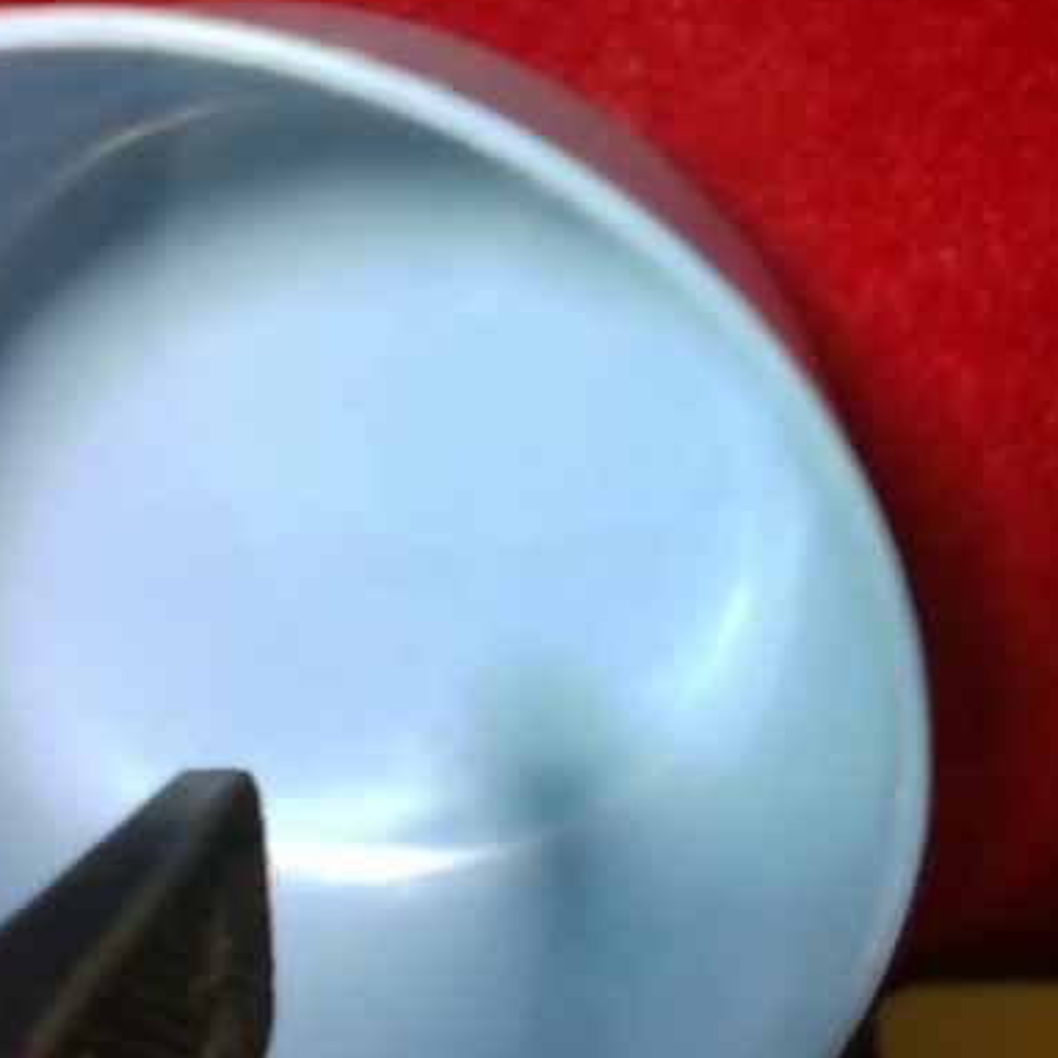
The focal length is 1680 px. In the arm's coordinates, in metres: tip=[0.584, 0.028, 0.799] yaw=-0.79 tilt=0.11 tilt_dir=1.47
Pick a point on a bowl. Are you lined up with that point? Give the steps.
Bowl: pixel (341, 501)
Going straight down, the gripper lands at: (723, 575)
Gap right in the picture: about -0.040 m
Gap up in the picture: about 0.007 m
Picture right, in the arm's axes = (cos(yaw), sin(yaw)) = (cos(-0.79), sin(-0.79)) = (0.704, -0.710)
Picture up, in the arm's axes = (-sin(yaw), cos(yaw)) = (0.710, 0.704)
Move = gap right * picture right + gap up * picture up = -0.040 * (0.704, -0.710) + 0.007 * (0.710, 0.704) = (-0.023, 0.033) m
New position = tip + move = (0.584, 0.028) + (-0.023, 0.033) = (0.561, 0.061) m
Distance to move = sqrt((-0.023)^2 + 0.033^2) = 0.040 m
Lined up (within 0.02 m)? 0.040 >= 0.02, so no
